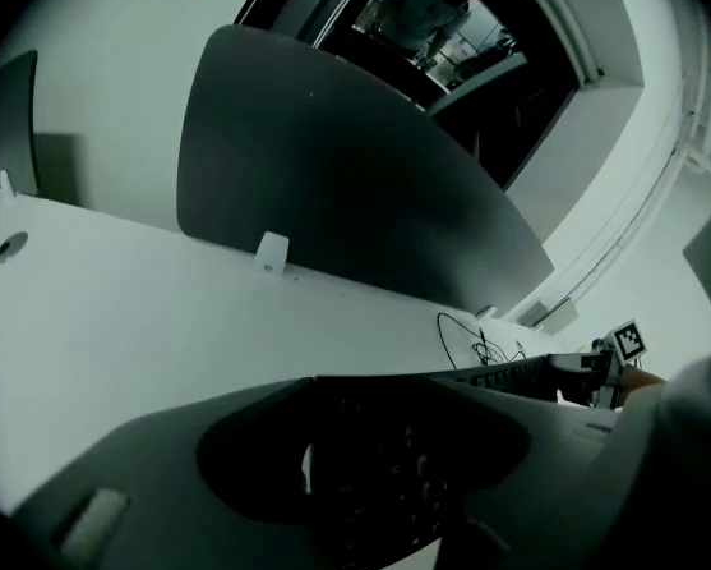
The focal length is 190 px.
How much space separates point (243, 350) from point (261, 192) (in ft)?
0.562

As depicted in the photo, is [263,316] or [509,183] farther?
[509,183]

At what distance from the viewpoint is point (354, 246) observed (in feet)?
0.886

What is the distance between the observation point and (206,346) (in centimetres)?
16.3

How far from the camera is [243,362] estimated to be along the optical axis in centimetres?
17.2

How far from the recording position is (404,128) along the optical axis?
0.164 meters

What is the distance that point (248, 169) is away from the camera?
174mm

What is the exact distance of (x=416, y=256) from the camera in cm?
30.0

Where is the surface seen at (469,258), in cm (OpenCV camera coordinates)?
(20.9, -4.9, 31.8)

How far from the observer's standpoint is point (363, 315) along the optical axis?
0.296 m

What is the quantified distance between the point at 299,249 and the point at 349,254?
0.071m

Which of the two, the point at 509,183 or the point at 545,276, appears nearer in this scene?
the point at 545,276

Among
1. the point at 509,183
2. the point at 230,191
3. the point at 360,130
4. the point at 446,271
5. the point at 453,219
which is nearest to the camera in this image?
the point at 360,130

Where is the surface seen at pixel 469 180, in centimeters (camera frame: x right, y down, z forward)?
(14.8, -13.9, 21.1)

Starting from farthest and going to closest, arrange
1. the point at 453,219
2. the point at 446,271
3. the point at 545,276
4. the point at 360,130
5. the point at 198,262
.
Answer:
the point at 545,276, the point at 446,271, the point at 453,219, the point at 198,262, the point at 360,130

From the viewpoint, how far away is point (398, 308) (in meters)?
0.347

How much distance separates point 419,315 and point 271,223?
0.303m

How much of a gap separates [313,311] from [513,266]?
430mm

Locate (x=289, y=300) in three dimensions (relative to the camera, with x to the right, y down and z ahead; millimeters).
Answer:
(-88, 21, 249)

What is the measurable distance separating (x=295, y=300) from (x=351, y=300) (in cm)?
9.0

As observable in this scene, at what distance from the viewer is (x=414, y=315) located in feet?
1.169

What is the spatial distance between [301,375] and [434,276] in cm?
28.0

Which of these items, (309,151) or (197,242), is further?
(197,242)
